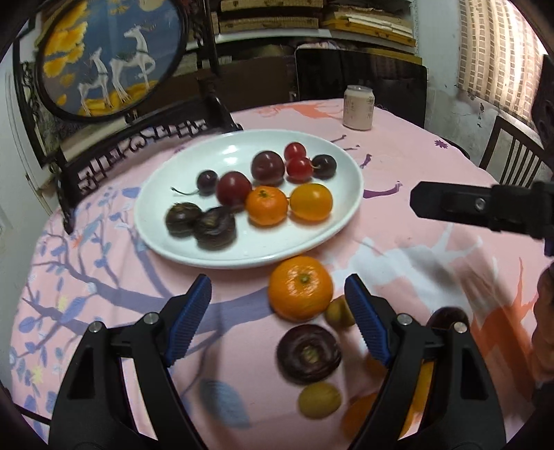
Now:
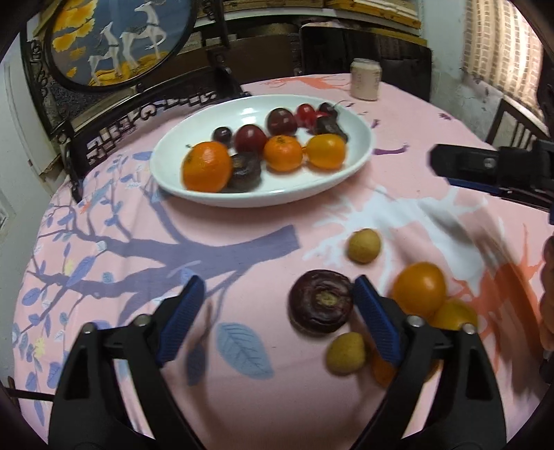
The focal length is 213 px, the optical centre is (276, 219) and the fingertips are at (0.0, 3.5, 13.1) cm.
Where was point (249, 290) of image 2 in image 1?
[230, 349]
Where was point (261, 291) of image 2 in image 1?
[242, 350]
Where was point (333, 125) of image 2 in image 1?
[322, 168]
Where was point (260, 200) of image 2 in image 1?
[240, 263]
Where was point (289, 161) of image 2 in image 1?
[272, 216]
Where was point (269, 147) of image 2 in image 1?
[251, 200]
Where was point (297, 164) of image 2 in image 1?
[281, 217]
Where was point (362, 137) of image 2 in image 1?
[352, 180]
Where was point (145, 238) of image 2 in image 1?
[131, 290]
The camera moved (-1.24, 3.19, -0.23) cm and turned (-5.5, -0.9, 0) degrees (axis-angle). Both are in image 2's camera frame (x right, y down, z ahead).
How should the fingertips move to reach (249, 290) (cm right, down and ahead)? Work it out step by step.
In image 1: (230, 349)
Lens distortion: too large to triangulate
Depth by eye ≈ 13.8 cm
Right of the camera ≈ -1.9 cm
Down from the camera ≈ 4.8 cm
Offset = (right, down, depth) - fingertips = (-1.9, 4.8, 13.8) - (0.0, 3.5, 13.1) = (-1.9, 1.3, 0.7) cm
Between the fingers? maybe
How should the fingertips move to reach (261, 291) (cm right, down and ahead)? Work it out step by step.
In image 1: (242, 350)
Lens distortion: too large to triangulate
Depth by eye ≈ 13.7 cm
Right of the camera ≈ -1.1 cm
Down from the camera ≈ 4.8 cm
Offset = (right, down, depth) - fingertips = (-1.1, 4.8, 13.7) - (0.0, 3.5, 13.1) = (-1.1, 1.3, 0.6) cm
Between the fingers? maybe
